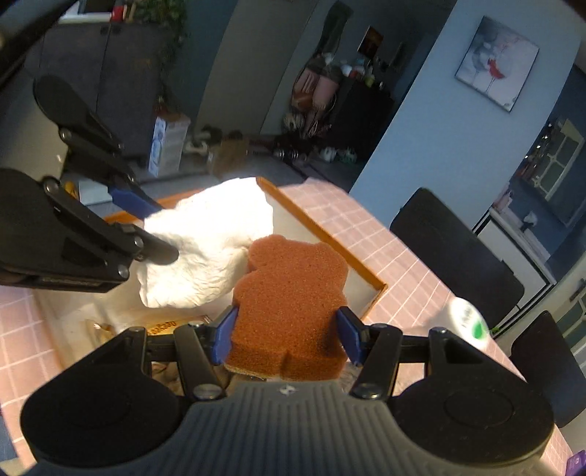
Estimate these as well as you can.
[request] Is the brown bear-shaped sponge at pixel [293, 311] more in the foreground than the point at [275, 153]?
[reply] yes
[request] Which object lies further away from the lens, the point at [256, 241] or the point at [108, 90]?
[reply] the point at [108, 90]
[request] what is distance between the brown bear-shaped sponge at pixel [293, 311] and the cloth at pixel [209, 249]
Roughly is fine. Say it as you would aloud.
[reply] nine centimetres
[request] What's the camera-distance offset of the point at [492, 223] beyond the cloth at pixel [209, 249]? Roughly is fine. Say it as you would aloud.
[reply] one hundred thirty-two centimetres
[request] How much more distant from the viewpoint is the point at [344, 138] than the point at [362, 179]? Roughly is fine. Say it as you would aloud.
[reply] one hundred one centimetres
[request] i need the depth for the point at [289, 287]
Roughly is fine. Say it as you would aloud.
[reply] fifteen centimetres
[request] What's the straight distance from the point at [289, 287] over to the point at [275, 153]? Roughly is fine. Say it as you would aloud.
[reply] two hundred fifty-seven centimetres
